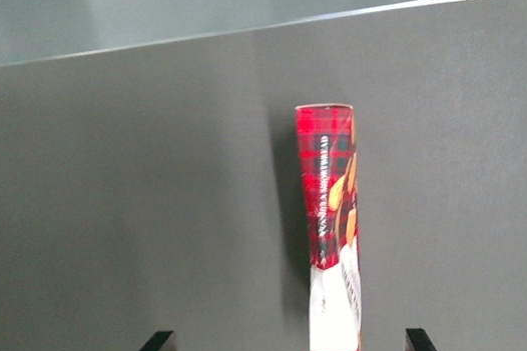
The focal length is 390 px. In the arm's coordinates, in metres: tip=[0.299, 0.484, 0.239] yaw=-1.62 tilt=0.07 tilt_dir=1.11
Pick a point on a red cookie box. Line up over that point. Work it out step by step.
Red cookie box: at (334, 240)
Where the gripper would land: (309, 254)
Offset right in the picture ≈ 0.019 m
Offset up in the picture ≈ 0.010 m
Picture right, in the arm's axes = (cos(yaw), sin(yaw)) = (cos(-1.62), sin(-1.62)) = (-0.049, -0.999)
Picture up, in the arm's axes = (-sin(yaw), cos(yaw)) = (0.999, -0.049)
Move = offset right · picture right + offset up · picture up = 0.019 · (-0.049, -0.999) + 0.010 · (0.999, -0.049) = (0.009, -0.019) m
New position = tip + move = (0.299, 0.484) + (0.009, -0.019) = (0.308, 0.465) m
Distance to move = √(0.009² + (-0.019)²) = 0.021 m
Lined up before moving (within 0.02 m)? 0.021 ≥ 0.02, so no
